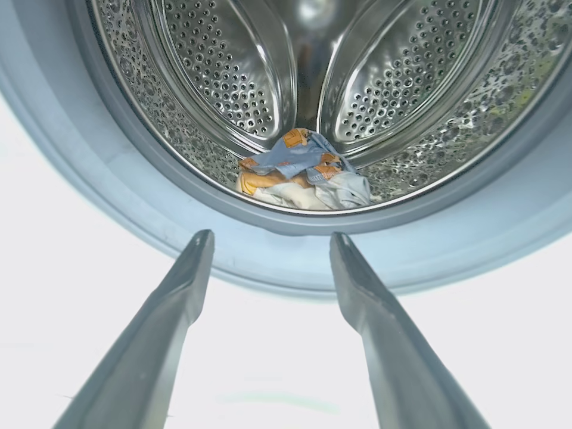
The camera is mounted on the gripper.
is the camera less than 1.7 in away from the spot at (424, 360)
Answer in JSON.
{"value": false}
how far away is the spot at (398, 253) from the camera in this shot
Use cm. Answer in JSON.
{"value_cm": 19.0}
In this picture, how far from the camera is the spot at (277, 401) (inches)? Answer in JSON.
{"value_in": 10.7}
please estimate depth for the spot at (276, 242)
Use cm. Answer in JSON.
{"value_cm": 21.5}
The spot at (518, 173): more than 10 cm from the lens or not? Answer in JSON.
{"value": true}
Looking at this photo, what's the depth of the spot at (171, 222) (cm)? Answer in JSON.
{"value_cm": 19.7}
